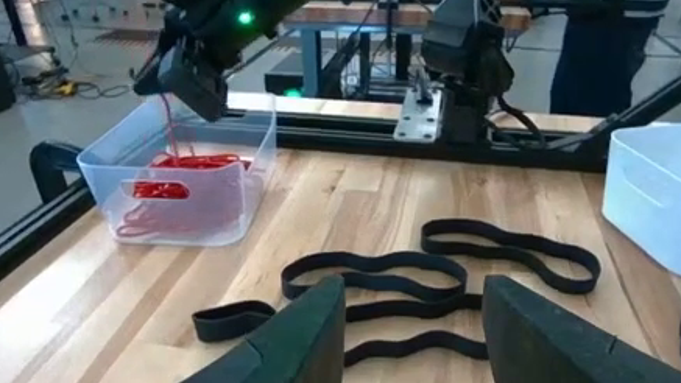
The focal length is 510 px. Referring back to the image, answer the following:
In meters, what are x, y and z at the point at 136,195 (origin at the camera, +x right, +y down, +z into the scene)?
(-0.168, 0.004, 0.430)

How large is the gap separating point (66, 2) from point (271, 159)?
5.575m

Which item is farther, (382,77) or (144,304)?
(382,77)

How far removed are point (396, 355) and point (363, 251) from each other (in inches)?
4.89

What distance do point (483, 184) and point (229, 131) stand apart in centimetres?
30.2

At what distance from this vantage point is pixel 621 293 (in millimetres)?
381

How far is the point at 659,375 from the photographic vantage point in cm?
6.0

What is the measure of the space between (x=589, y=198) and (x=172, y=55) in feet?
1.370

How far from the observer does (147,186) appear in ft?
1.386

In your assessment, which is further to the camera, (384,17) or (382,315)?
(384,17)

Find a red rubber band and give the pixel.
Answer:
(167,128)

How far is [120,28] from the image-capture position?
5.045 metres

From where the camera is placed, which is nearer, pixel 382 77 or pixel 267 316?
pixel 267 316

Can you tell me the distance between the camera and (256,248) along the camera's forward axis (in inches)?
17.77

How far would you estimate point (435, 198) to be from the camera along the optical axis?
1.702 ft

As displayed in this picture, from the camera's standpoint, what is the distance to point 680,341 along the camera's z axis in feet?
1.093

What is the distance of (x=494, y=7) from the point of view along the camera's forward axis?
1.719ft

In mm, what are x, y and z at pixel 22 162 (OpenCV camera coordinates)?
(-1577, -140, 2612)
